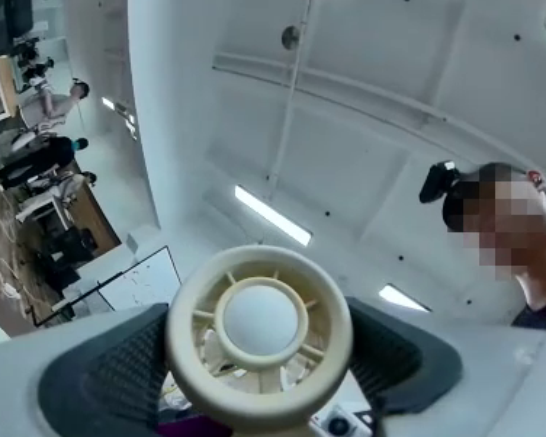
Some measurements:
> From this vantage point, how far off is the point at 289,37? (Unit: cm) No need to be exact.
It's roughly 146 cm from the lens.
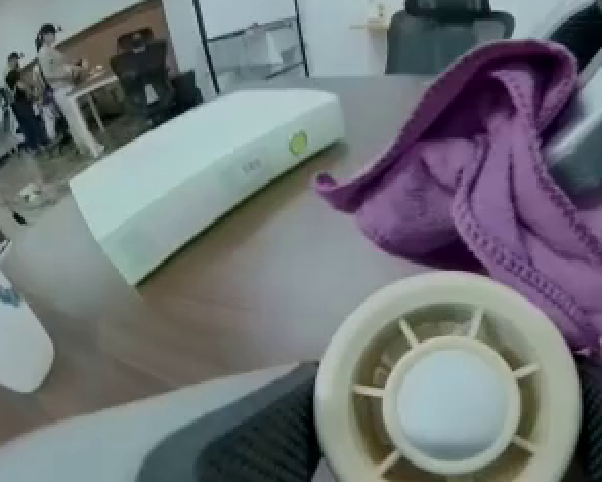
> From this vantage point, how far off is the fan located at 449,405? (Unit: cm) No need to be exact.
It's roughly 6 cm from the lens.
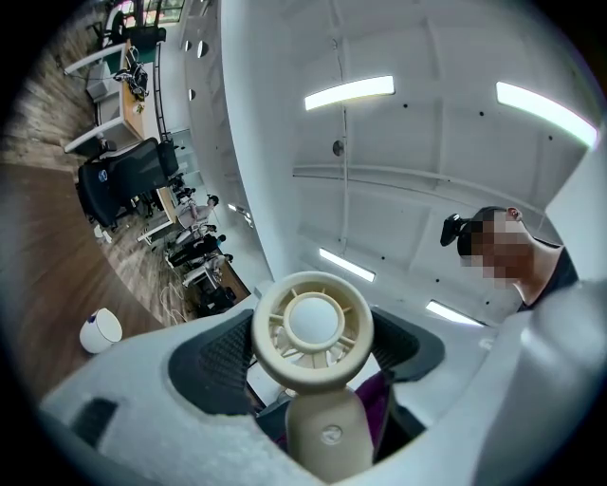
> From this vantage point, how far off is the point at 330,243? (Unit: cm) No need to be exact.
It's roughly 342 cm from the lens.
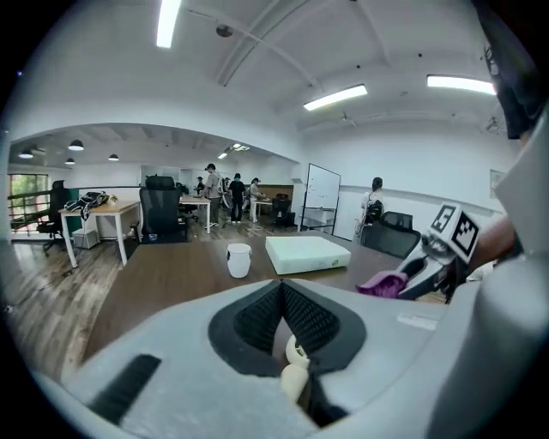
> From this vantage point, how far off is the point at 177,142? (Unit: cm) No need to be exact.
It's roughly 388 cm from the lens.
